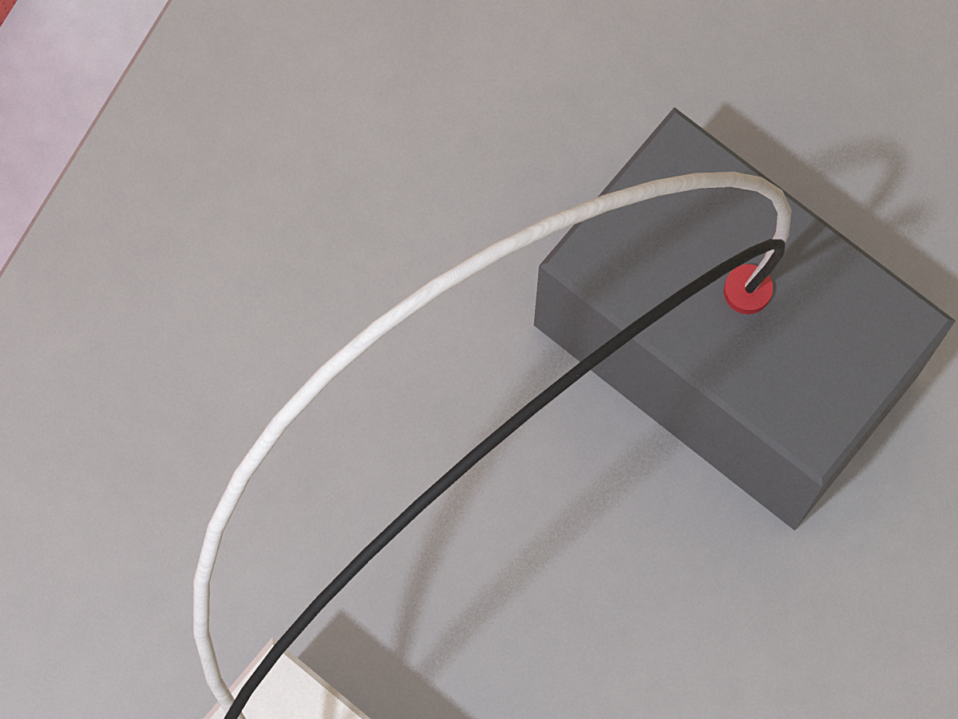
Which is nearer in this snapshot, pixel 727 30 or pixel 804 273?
pixel 804 273

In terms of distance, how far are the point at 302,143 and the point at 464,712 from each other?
22.3 centimetres

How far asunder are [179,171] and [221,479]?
0.120 meters

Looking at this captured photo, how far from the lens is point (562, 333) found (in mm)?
902

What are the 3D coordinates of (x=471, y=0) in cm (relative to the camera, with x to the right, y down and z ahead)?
(-0.3, -13.8, 95.8)

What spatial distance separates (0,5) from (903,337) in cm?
107.5

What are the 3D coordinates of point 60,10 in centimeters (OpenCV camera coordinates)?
(-30.2, -25.1, 179.4)

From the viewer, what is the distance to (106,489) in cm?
90.7

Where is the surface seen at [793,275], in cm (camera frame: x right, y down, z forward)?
(10.7, -2.9, 84.8)

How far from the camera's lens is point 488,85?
0.948 meters

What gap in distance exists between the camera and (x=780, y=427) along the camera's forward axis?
0.834 metres

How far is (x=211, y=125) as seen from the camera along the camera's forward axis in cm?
94.4

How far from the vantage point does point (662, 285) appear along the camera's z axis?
2.777 ft

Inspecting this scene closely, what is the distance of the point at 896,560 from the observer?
901 mm

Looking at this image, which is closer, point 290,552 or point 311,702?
point 311,702

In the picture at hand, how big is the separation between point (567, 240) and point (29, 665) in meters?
0.246

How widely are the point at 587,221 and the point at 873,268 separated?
99mm

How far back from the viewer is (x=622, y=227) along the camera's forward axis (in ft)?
2.795

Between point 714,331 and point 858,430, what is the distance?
2.29 inches

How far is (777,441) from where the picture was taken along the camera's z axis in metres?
0.832
